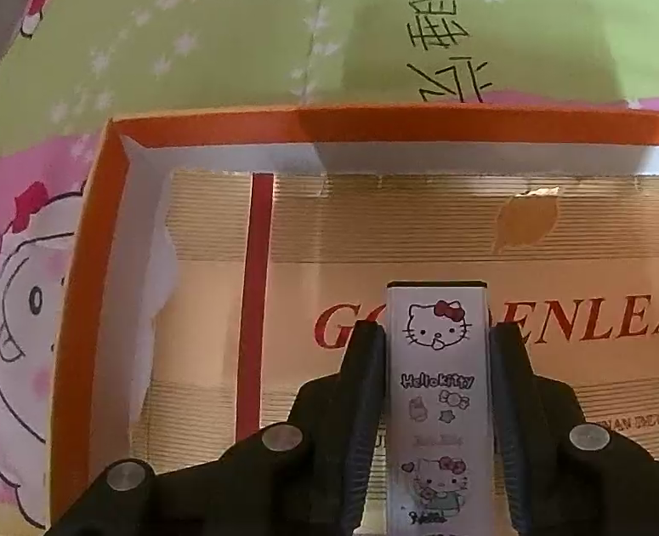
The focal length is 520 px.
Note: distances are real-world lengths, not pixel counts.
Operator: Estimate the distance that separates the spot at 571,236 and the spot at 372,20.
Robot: Looks like 10.5 cm.
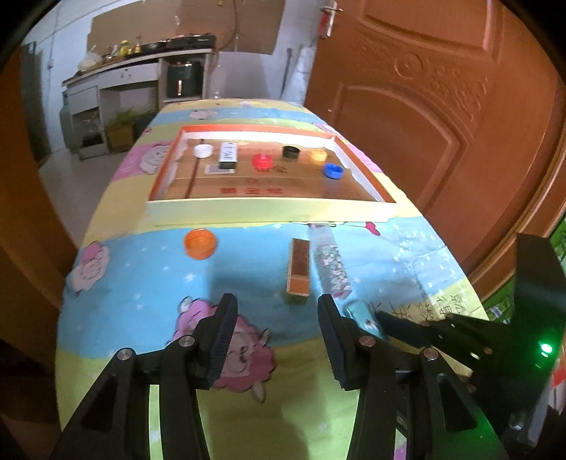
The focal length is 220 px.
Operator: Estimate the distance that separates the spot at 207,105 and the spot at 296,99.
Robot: Looks like 92.2 cm.
